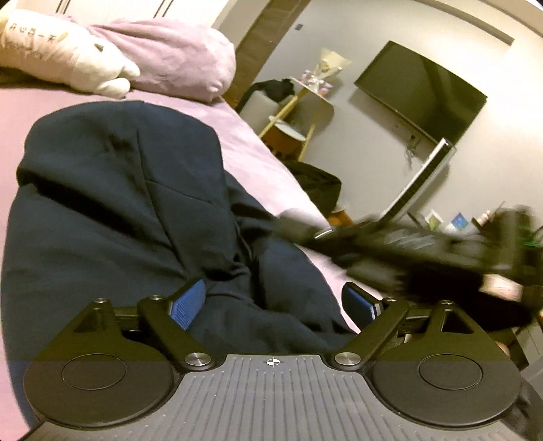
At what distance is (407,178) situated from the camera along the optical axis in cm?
163.1

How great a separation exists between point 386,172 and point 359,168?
23.1 cm

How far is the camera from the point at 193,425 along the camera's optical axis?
3.8 cm

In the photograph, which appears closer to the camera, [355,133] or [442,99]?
[442,99]

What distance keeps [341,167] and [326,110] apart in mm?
550

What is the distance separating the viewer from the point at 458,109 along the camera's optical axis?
1215mm

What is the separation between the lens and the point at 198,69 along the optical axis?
2.111 ft

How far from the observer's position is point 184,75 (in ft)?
2.056

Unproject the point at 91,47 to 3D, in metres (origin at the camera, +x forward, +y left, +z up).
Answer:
(0.361, 0.413, 0.403)

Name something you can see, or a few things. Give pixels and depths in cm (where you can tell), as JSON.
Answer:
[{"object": "dark garment", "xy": [119, 210]}, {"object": "dark wall-mounted screen", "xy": [421, 92], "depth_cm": 138.8}]

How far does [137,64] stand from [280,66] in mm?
2424

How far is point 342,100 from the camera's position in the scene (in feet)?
6.453

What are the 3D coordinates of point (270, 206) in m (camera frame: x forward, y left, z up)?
(0.481, 0.002, 0.032)

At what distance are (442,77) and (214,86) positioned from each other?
5.216 feet

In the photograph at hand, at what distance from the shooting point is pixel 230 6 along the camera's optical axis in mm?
1494

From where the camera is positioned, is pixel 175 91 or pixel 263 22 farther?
pixel 263 22

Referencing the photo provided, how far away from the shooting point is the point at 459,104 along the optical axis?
1.206 metres

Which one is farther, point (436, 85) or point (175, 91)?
point (436, 85)
